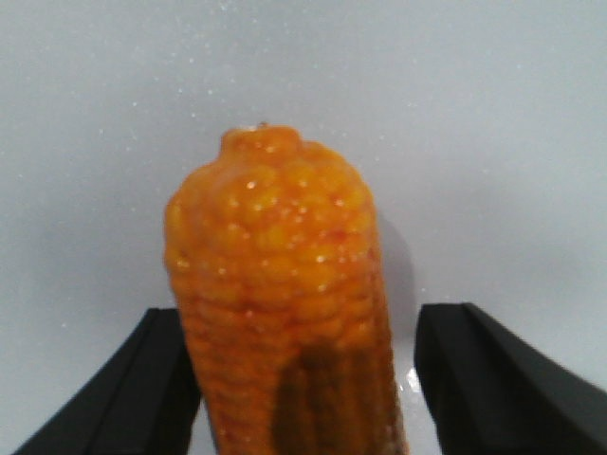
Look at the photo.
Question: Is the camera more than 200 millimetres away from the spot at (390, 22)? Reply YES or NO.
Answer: NO

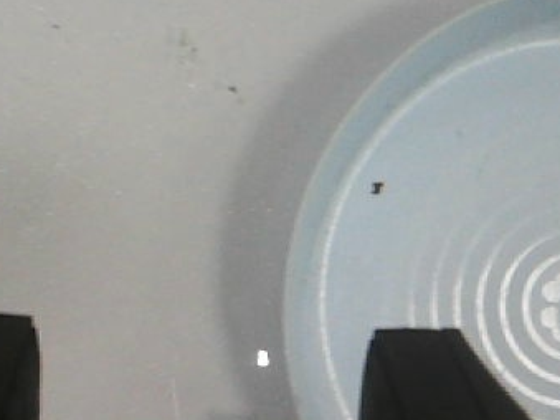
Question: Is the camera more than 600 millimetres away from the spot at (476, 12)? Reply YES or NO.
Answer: NO

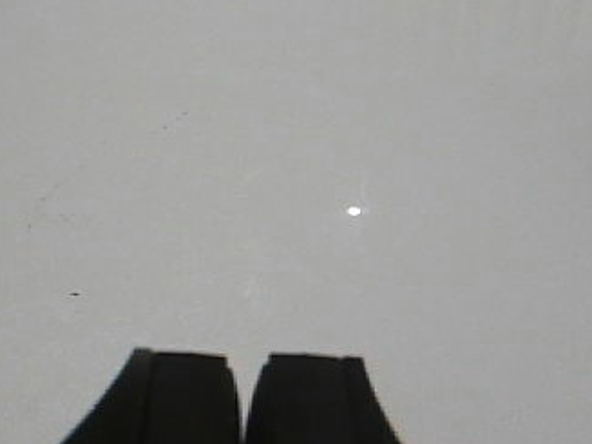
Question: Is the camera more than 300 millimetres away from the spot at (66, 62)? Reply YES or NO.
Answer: YES

